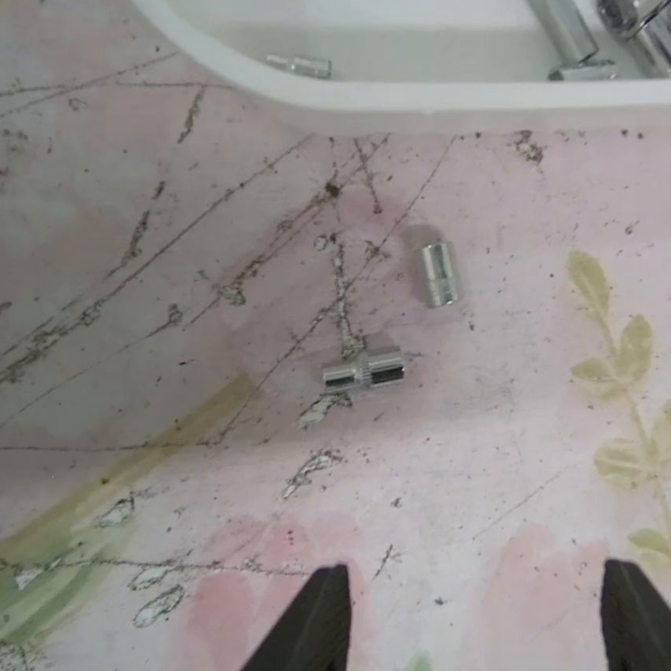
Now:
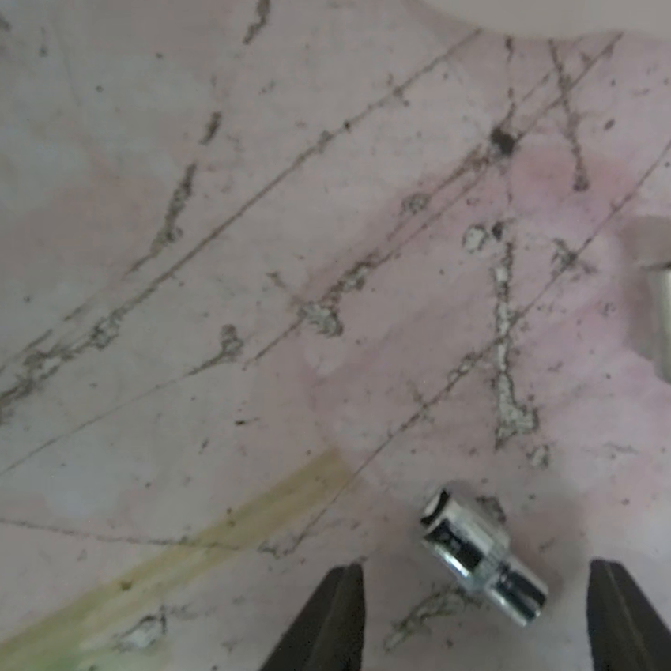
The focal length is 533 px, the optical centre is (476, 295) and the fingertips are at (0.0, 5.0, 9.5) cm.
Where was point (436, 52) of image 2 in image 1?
[291, 144]
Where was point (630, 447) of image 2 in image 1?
[419, 353]
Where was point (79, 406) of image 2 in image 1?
[72, 364]
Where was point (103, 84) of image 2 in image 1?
[88, 168]
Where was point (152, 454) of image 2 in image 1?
[123, 389]
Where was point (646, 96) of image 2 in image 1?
[408, 163]
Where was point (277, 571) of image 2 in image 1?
[210, 456]
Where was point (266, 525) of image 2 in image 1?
[201, 427]
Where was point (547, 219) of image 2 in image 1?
[360, 230]
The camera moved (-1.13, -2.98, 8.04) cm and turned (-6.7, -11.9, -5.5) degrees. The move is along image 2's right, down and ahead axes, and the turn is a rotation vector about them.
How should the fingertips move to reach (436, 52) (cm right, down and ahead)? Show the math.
Same point in image 1: (291, 144)
Lens distortion: small, but non-square pixels can throw off triangulation
Estimated depth ≈ 9.3 cm
Right of the camera ≈ -0.7 cm
Down from the camera ≈ -4.0 cm
From the fingertips = (right, down, depth) - fingertips = (-0.7, -4.0, 9.3) - (0.0, 5.0, 9.5) = (-0.7, -9.0, -0.2) cm
Would closing now pinch that exact spot? no
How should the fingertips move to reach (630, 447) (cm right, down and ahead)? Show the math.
Same point in image 1: (419, 353)
Lens distortion: small
Corrected for the turn = (419, 353) rotated by (6.7, 11.9, 5.5) degrees = (528, 290)
Disparity in y = 290 - 447 = -157 px
Pixels from centre = 290 - 295 = -5 px
Depth = (focal length · move down - pixels from centre · move ahead) / disparity = (533 · (-2.98) - (-5) · 8.04) / (-157) = (-1588.34 - (-40.2)) / (-157) = -1548.14 / (-157) = 9.9 cm
Right of the camera ≈ 2.9 cm
Down from the camera ≈ 2.6 cm
From the fingertips = (right, down, depth) - fingertips = (2.9, 2.6, 9.9) - (0.0, 5.0, 9.5) = (2.9, -2.4, 0.4) cm
Would closing now pinch that exact spot? no
